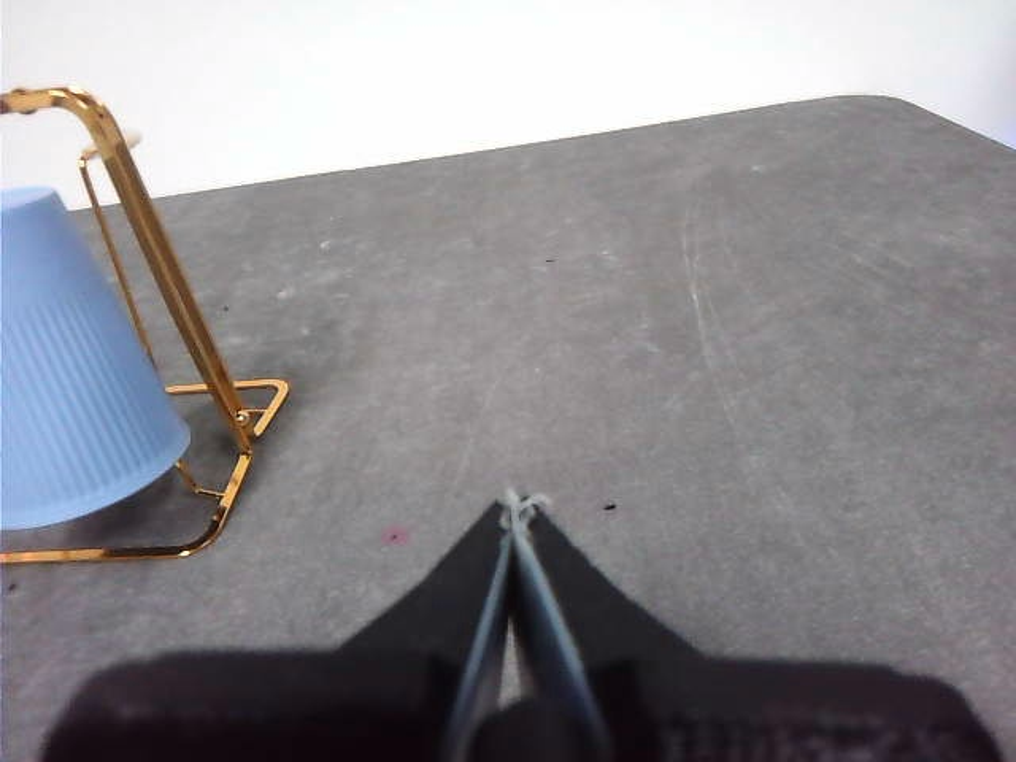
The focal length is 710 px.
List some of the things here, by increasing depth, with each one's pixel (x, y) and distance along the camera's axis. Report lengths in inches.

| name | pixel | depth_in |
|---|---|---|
| blue ribbed cup | [88, 423] | 10.1 |
| gold metal stand | [243, 424] | 13.5 |

